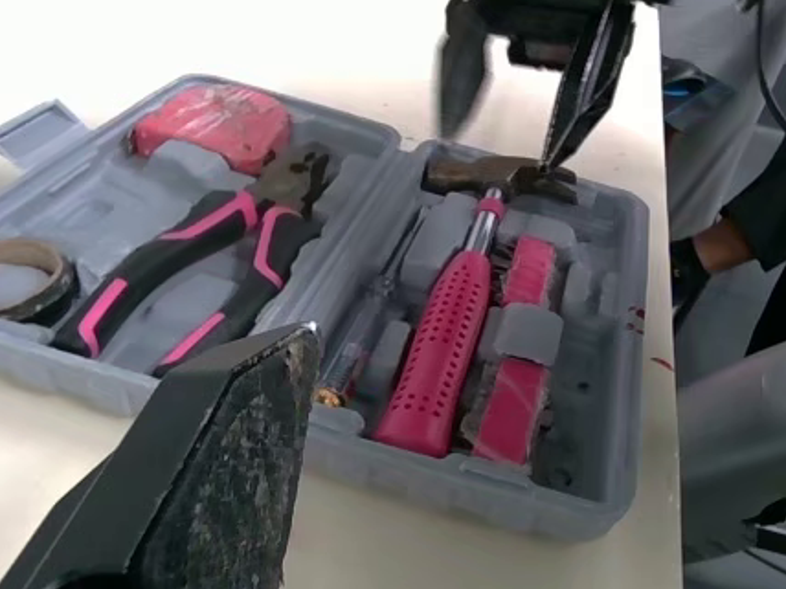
Q1. How much is the width of the pink textured grip located at column 443, row 345 in cm?
A1. 2.2 cm

Q2. How far into the scene is the pink textured grip located at column 443, row 345, counting from the camera?
a: 24.7 cm
b: 15.8 cm
A2. a

